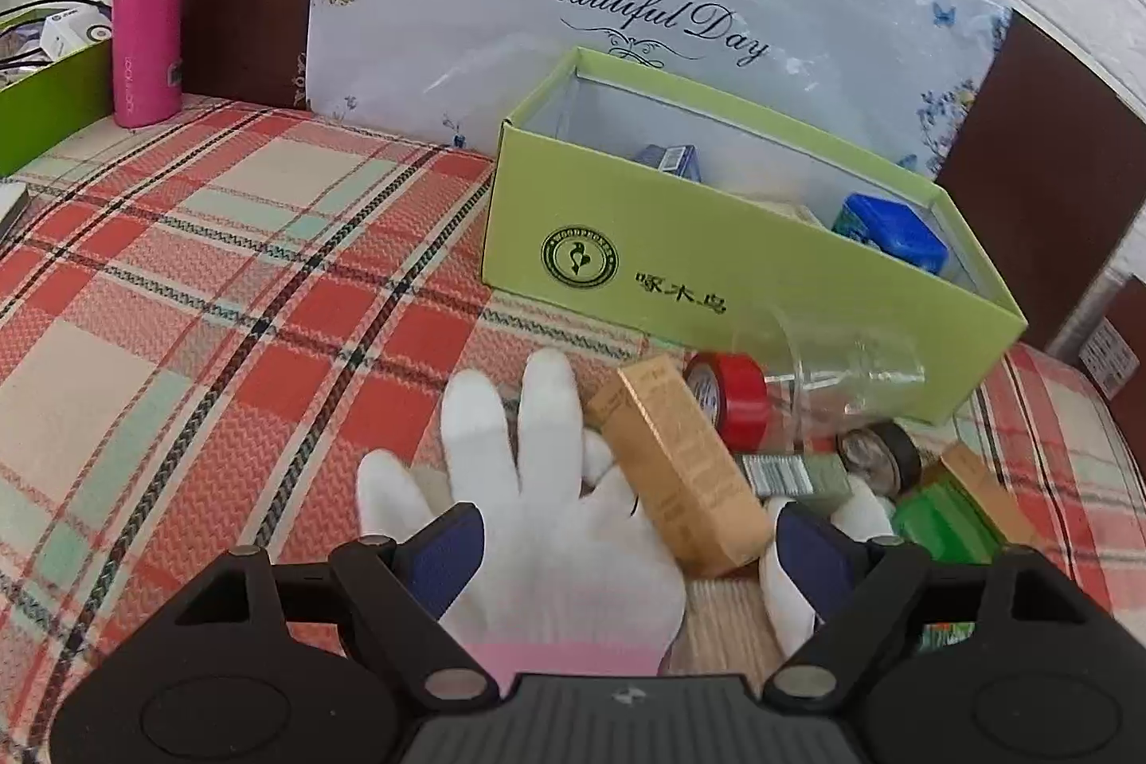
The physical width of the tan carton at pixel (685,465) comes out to 36 mm.
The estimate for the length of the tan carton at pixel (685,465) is 80 mm.
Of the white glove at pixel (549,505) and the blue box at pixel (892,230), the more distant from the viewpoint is the blue box.
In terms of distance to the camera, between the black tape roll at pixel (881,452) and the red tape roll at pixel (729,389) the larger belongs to the black tape roll.
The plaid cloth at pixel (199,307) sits 222 mm from the camera.
